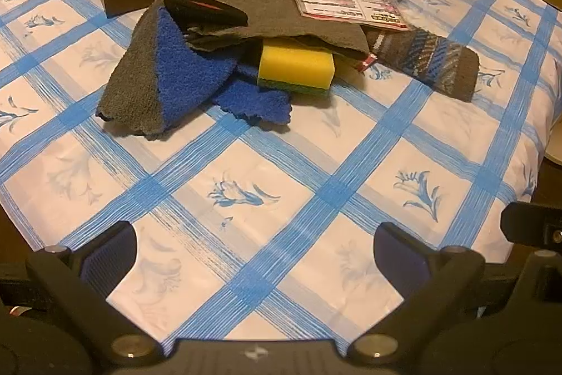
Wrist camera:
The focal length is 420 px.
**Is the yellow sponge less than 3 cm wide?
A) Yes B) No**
B) No

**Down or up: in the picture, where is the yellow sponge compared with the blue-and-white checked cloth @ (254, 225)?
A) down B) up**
B) up

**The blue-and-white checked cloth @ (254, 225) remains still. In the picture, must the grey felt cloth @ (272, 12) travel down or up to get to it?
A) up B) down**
B) down

